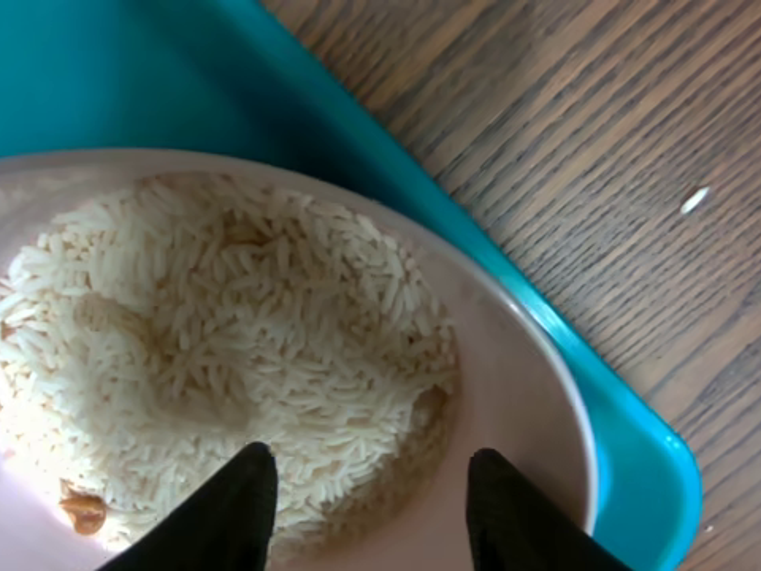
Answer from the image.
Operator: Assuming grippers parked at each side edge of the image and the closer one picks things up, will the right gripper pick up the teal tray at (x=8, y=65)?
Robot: no
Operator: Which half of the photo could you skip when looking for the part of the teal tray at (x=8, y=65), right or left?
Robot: right
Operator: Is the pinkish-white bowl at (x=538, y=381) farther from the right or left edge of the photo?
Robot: left
